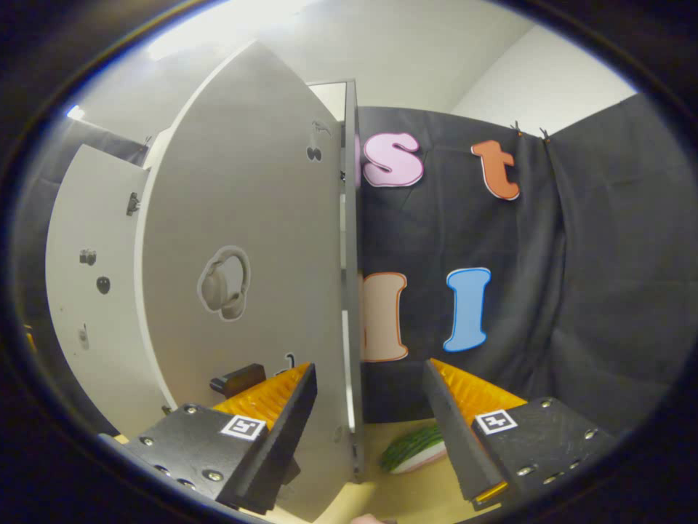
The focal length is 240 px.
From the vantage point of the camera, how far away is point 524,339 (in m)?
0.63

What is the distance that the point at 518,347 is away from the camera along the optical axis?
2.080ft

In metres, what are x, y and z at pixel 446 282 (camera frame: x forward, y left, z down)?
(0.649, -0.291, 0.067)

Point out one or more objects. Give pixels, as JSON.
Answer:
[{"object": "watermelon slice", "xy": [411, 448]}]

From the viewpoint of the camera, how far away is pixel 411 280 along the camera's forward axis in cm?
65.1

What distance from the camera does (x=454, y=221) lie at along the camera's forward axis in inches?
25.68

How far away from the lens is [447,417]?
0.08m

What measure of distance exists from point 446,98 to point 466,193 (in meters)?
1.93

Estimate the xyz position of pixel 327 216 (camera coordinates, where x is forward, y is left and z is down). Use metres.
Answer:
(0.273, 0.026, -0.061)

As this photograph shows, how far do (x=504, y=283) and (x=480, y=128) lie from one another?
68.5 cm

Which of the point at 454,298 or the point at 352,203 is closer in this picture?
the point at 352,203

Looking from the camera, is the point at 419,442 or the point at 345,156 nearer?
the point at 345,156

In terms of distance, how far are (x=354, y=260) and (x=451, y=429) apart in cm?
24.8

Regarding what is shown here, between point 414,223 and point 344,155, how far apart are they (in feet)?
1.30

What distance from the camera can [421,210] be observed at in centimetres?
65.5

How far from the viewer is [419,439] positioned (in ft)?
1.50

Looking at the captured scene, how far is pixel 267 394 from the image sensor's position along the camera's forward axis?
9.6 centimetres
